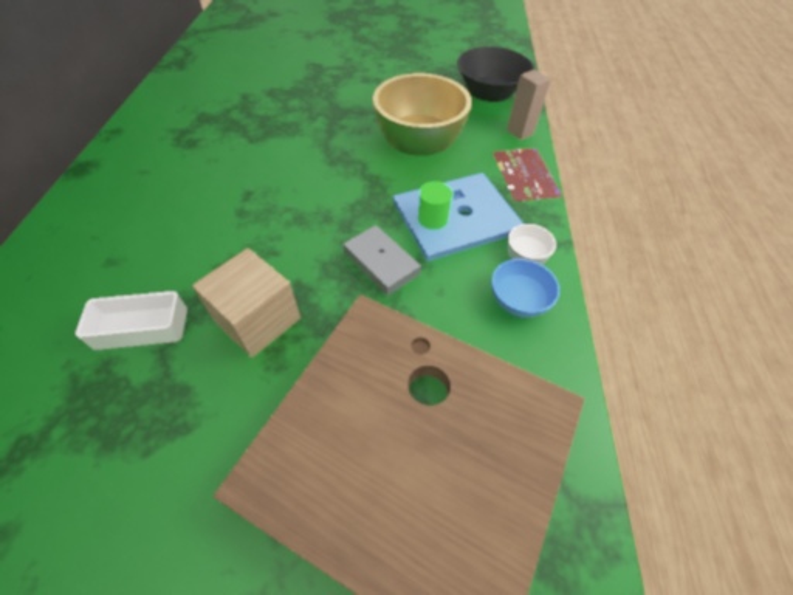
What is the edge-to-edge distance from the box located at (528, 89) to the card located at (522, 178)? 1.7 centimetres
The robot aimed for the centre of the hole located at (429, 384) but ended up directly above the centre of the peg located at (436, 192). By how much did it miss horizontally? 18.1 centimetres
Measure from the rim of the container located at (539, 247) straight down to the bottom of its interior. 1.3 centimetres
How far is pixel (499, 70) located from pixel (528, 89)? 14.7 centimetres
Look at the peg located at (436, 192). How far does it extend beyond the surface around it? 3.4 centimetres
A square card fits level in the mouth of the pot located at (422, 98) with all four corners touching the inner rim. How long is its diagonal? 10.1 centimetres
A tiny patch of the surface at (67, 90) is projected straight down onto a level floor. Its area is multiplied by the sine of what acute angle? 0 deg
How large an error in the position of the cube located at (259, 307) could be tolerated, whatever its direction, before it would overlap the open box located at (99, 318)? 2.5 centimetres
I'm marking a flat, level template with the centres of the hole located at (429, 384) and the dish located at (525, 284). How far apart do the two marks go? 12.6 centimetres
